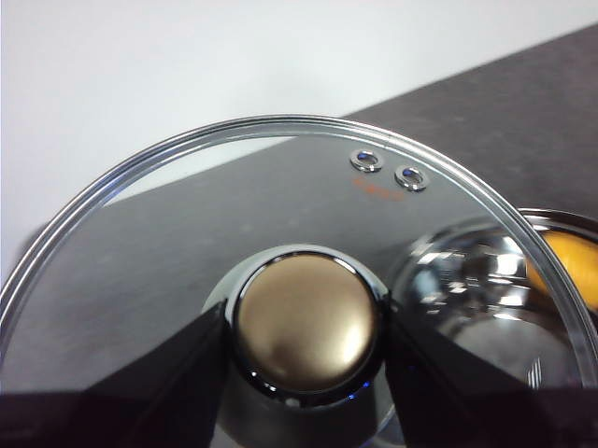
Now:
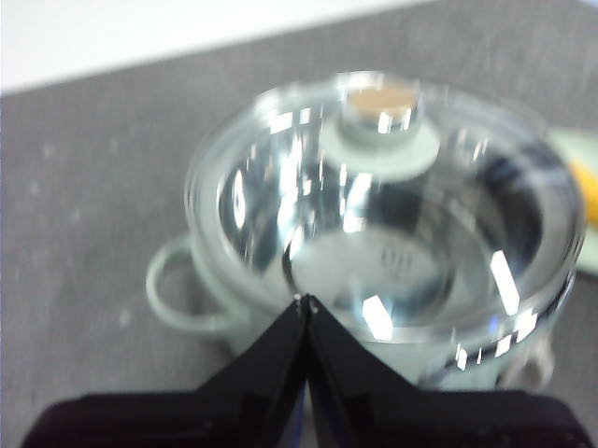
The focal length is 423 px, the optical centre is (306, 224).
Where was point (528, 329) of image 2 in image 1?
out of view
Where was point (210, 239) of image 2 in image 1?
hidden
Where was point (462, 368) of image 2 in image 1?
out of view
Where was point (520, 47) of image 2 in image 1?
out of view
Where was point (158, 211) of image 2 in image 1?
hidden
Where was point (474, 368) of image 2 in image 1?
out of view
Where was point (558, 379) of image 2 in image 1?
out of view
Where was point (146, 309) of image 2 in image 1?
hidden
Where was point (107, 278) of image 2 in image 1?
hidden
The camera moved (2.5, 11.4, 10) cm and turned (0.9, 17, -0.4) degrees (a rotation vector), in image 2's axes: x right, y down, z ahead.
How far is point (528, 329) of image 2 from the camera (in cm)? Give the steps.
In image 1: out of view, so can't triangulate
Depth by eye ≈ 20.9 cm
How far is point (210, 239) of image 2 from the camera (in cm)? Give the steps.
In image 1: hidden, so can't triangulate
Depth by eye ≈ 24.5 cm
